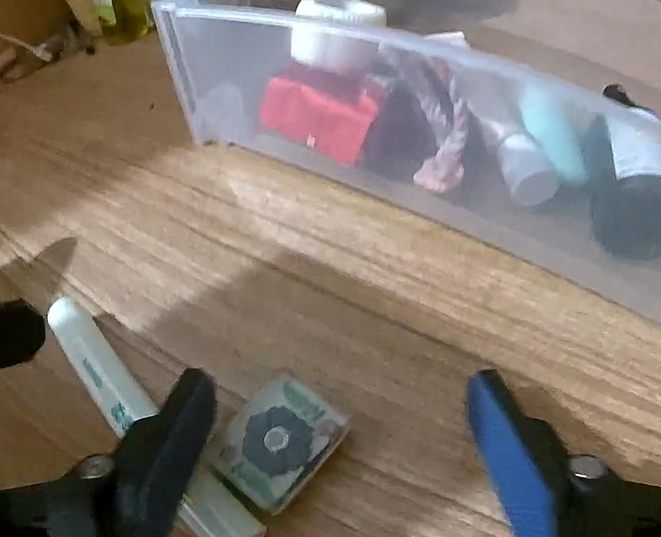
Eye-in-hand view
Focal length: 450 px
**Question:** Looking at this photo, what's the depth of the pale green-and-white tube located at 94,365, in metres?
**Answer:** Close to 0.125 m.

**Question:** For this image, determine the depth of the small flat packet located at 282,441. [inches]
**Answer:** 4.4 in.

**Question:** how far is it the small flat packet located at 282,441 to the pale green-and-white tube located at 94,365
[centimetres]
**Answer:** 6.5 cm or so.

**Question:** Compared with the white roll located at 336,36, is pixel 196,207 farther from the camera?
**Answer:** Yes

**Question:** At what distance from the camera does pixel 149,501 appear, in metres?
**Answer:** Somewhere near 0.065 m.

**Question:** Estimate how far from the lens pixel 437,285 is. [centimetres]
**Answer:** I'd estimate 15.5 cm.

